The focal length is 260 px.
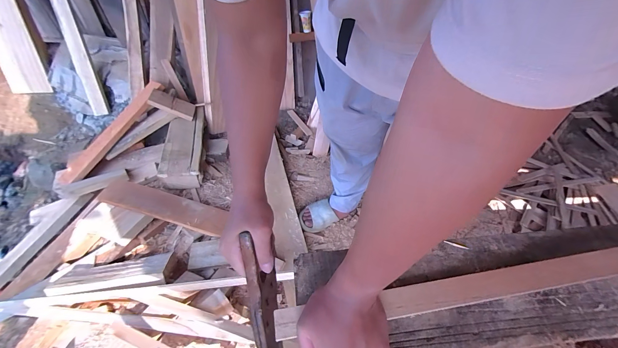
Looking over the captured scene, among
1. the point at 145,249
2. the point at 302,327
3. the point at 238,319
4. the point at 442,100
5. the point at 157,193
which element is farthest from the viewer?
the point at 157,193

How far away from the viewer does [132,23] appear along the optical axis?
4.667 ft

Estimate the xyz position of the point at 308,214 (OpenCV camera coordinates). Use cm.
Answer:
(-0.3, 17.4, 111.6)

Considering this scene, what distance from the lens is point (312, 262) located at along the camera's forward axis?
41.2 centimetres

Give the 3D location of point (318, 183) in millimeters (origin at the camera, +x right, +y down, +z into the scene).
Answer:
(46, 46, 1272)

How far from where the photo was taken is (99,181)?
118.5 centimetres

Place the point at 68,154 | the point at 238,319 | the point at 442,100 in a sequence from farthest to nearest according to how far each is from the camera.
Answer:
the point at 68,154
the point at 238,319
the point at 442,100

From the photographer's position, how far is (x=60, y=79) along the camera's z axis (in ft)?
4.818

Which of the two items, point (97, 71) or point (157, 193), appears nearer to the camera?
point (157, 193)

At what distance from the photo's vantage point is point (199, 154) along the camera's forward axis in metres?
1.229

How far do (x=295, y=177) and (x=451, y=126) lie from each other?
3.693 feet

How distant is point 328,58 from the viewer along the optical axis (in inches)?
22.00

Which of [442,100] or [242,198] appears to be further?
[242,198]

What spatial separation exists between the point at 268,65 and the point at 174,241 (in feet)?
2.949

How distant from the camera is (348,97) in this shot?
56.5 cm

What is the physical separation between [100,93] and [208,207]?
1.012 m

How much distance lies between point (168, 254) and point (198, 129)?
63.9cm

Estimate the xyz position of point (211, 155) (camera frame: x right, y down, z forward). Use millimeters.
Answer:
(-485, -90, 1298)

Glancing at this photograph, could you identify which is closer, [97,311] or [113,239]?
[97,311]

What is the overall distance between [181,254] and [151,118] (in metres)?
0.752

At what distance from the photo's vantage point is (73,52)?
1330 mm

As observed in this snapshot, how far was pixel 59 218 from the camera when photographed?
1147mm

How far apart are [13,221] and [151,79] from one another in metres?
0.981
